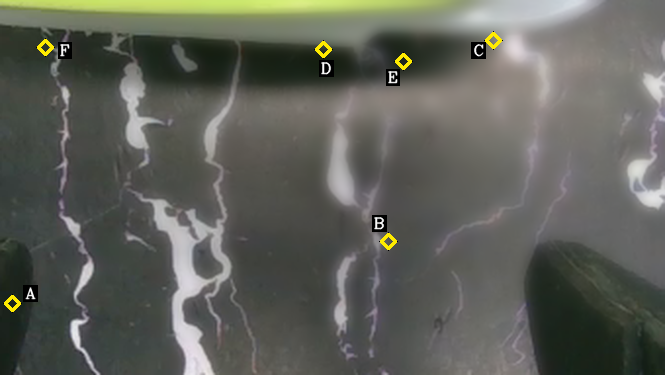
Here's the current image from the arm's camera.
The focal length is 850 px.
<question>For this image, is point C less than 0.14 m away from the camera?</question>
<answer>no</answer>
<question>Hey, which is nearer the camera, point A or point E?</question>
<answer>point A</answer>
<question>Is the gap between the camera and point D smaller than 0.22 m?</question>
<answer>no</answer>
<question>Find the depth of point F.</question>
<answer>0.283 m</answer>
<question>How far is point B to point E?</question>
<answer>0.060 m</answer>
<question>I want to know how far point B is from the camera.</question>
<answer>0.284 m</answer>
